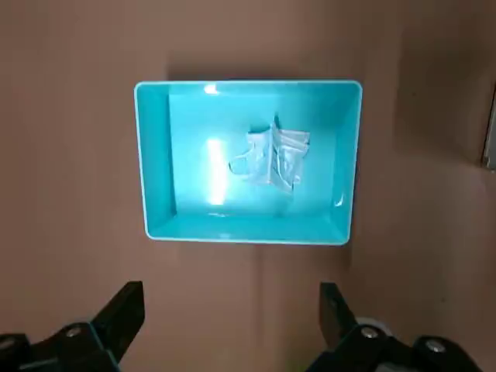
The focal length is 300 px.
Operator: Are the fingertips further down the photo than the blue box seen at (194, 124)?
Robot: yes
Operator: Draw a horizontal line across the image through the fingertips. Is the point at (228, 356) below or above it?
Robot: below
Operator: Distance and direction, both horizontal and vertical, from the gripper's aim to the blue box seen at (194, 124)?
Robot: left by 0.096 metres / up by 0.119 metres
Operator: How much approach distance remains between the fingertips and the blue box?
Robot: 0.394 metres
